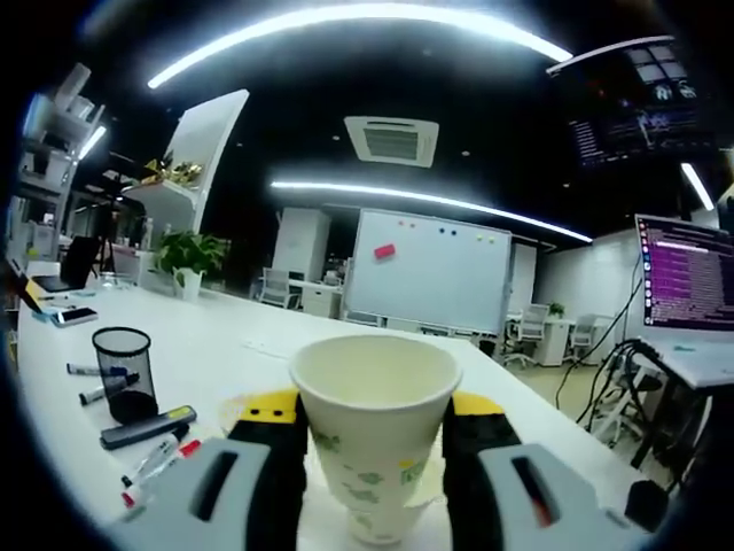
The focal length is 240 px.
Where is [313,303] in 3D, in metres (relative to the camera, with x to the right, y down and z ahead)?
(-0.872, 0.378, 3.208)

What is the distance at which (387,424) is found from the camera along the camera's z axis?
68 millimetres

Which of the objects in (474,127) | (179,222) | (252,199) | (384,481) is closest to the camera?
(384,481)

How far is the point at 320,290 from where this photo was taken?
3.245 m

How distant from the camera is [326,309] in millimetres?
3220

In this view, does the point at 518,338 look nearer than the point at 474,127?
No

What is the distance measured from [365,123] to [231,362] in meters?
2.434

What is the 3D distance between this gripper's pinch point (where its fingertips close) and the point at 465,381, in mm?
489

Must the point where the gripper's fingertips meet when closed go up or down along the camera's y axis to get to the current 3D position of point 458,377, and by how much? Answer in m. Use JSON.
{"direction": "up", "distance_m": 0.017}

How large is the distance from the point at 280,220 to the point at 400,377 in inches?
258.29

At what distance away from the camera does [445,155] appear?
279.3cm

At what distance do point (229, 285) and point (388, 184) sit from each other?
3986 mm

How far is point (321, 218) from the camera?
6047 millimetres

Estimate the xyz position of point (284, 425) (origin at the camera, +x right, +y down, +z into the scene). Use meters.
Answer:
(-0.032, 0.052, 0.069)

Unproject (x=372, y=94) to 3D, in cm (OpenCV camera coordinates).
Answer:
(-5.4, -176.0, 186.7)

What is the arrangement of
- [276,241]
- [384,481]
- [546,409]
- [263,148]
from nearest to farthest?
[384,481] < [546,409] < [263,148] < [276,241]

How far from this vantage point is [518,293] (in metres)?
5.322

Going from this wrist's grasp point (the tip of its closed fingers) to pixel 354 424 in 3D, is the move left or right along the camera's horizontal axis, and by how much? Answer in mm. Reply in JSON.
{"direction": "left", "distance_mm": 19}

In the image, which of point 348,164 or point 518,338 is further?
point 348,164

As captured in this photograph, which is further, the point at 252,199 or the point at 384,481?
the point at 252,199

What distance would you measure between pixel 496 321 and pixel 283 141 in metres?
3.321

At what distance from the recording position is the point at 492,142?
7.478 ft

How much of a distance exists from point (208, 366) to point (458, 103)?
2566mm

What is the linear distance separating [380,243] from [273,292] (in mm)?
2534

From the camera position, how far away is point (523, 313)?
10.121 ft

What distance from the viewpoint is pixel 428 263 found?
1.311 metres

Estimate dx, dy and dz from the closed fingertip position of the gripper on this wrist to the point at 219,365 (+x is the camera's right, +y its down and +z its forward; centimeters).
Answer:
(-32.0, 12.0, 24.7)
